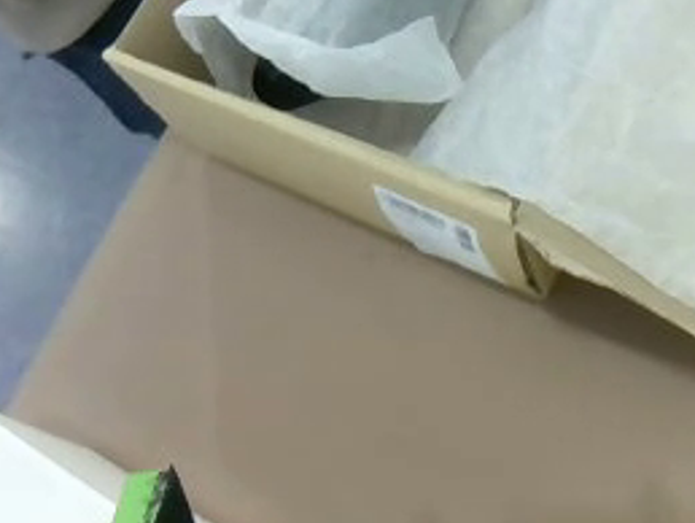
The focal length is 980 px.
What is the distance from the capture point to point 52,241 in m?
1.708

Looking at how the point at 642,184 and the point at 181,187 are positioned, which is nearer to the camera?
the point at 642,184

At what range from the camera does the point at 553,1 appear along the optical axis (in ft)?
1.274

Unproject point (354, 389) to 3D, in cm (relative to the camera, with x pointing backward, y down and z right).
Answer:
(-49.0, 6.5, 0.3)

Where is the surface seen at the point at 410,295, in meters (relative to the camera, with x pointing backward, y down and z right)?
(-0.496, 0.017, 0.032)

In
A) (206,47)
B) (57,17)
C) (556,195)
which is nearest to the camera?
(556,195)

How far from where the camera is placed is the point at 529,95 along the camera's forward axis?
376 mm

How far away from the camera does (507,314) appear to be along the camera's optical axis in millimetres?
479

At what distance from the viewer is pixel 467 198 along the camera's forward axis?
0.368 metres

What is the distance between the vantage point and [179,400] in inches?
20.26

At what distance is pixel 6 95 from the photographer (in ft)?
6.022

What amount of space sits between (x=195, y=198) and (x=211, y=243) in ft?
0.099

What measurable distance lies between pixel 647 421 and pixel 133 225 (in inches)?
11.84

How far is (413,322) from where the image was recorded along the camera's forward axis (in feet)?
1.613

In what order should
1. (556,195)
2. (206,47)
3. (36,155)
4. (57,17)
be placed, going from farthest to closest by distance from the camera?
(36,155) → (57,17) → (206,47) → (556,195)

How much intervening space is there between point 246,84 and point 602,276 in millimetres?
234

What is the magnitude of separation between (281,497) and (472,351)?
0.121 m

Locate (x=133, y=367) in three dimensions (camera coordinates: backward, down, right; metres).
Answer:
(-0.528, 0.060, -0.117)

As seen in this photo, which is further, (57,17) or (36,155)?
(36,155)

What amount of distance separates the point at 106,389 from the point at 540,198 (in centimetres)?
28.1

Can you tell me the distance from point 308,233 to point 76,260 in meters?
1.247

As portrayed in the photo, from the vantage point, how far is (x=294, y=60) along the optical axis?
425mm

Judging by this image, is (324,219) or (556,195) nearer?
(556,195)
